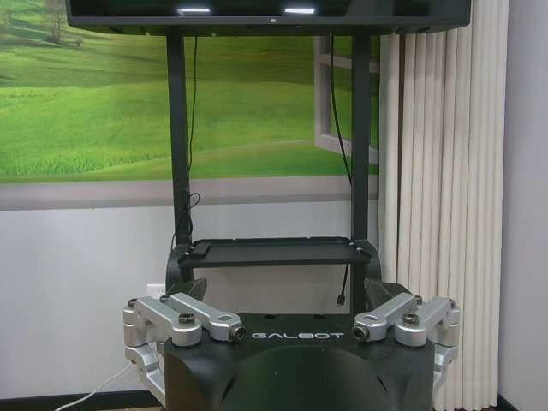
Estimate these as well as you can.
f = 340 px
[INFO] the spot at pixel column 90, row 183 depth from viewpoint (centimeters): 104.1
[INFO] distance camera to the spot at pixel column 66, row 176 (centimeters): 103.3
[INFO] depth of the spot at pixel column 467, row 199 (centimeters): 97.7
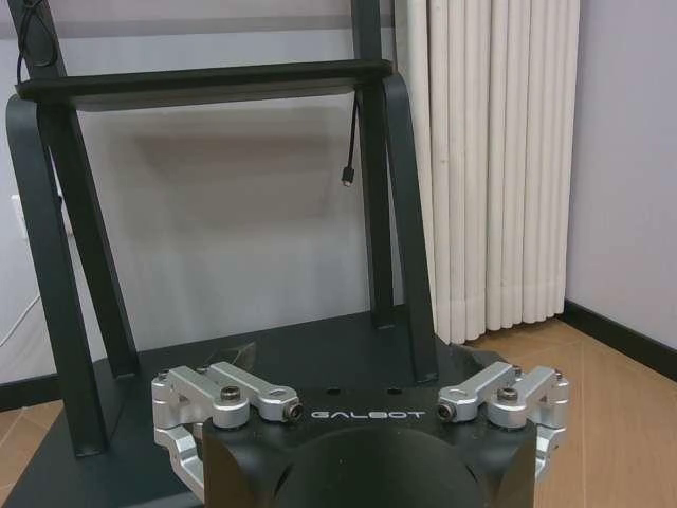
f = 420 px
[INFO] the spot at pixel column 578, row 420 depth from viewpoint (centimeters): 70.2
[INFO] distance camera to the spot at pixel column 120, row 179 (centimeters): 79.7
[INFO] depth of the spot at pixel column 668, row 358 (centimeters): 77.8
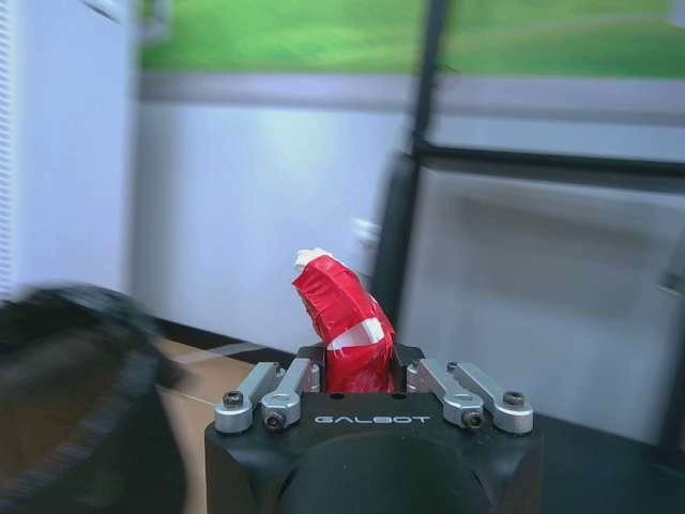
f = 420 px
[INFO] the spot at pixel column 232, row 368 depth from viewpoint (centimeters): 110.5
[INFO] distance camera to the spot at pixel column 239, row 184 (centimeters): 111.6
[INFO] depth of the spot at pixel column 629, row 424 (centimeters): 87.2
